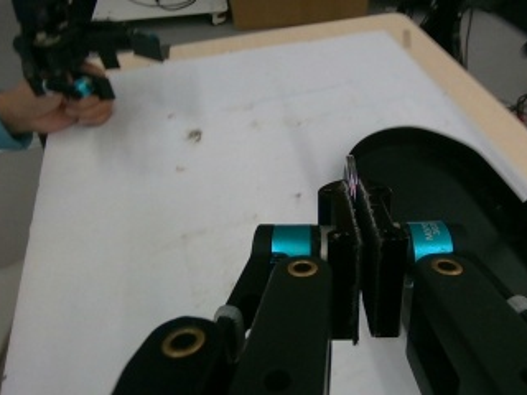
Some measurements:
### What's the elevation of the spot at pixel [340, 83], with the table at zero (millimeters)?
0 mm

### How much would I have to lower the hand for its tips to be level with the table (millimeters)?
198 mm

